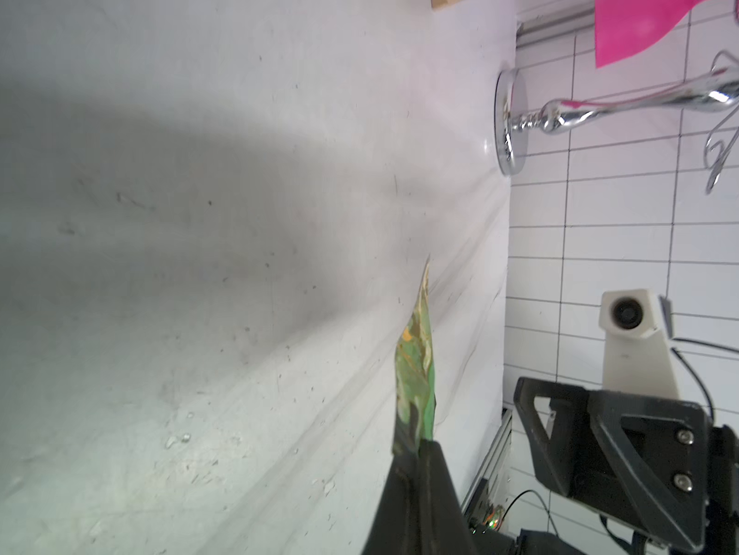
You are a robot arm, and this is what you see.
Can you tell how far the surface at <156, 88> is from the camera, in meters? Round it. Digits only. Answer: 0.12
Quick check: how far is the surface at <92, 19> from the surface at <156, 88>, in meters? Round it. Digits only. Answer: 0.02
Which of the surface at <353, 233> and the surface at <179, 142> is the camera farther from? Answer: surface at <353, 233>
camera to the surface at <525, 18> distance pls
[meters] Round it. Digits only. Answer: 0.54
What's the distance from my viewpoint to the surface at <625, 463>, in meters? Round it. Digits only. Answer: 0.13
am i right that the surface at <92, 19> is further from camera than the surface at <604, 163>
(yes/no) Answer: No.
